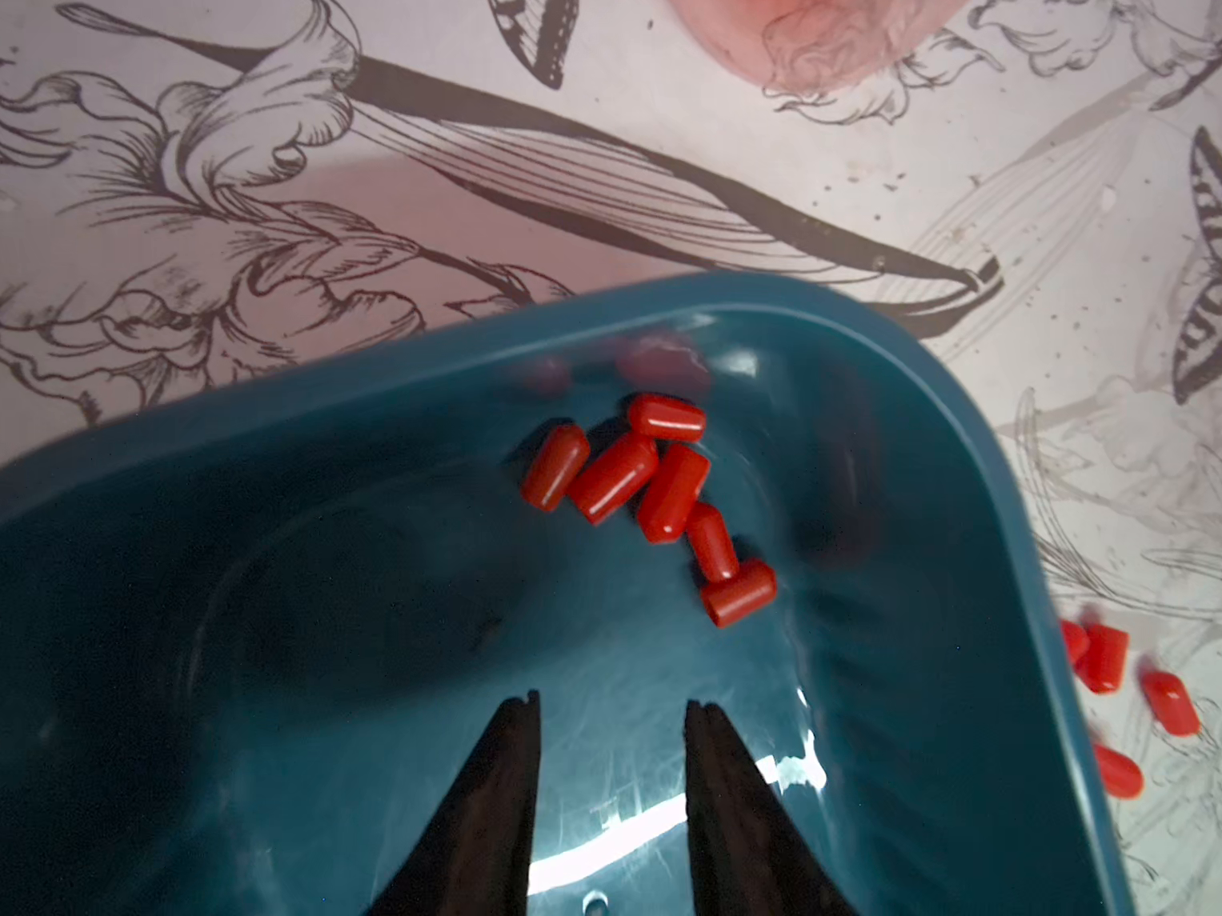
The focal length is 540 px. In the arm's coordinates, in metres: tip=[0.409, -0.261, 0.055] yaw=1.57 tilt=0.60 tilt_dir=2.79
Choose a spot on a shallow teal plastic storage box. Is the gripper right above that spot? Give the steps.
Shallow teal plastic storage box: at (210, 630)
Going straight down, the gripper lands at: (580, 667)
Gap right in the picture ≈ -0.078 m
Gap up in the picture ≈ 0.013 m
Picture right, in the arm's axes = (cos(yaw), sin(yaw)) = (cos(1.57), sin(1.57)) = (0.001, 1.000)
Picture up, in the arm's axes = (-sin(yaw), cos(yaw)) = (-1.000, 0.001)
Move = gap right * picture right + gap up * picture up = -0.078 * (0.001, 1.000) + 0.013 * (-1.000, 0.001) = (-0.013, -0.078) m
Goal = tip + move = (0.409, -0.261) + (-0.013, -0.078) = (0.396, -0.339) m
Length of the move = sqrt((-0.013)^2 + (-0.078)^2) = 0.079 m
Lined up (within 0.02 m)? 0.079 >= 0.02, so no
